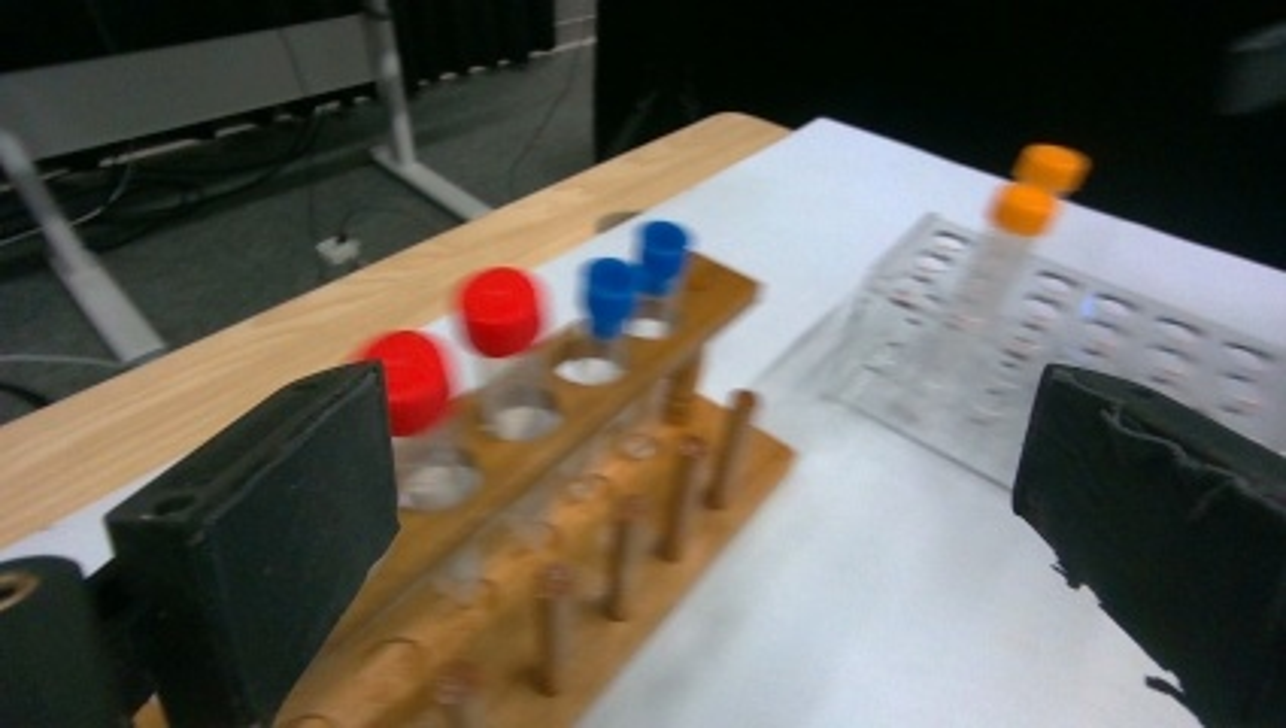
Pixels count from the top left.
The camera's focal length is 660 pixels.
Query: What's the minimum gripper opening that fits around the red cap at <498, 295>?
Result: 1.7cm
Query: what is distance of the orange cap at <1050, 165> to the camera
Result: 25.9cm
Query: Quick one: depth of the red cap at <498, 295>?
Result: 15.0cm
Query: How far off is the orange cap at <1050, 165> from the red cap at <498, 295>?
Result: 23.3cm
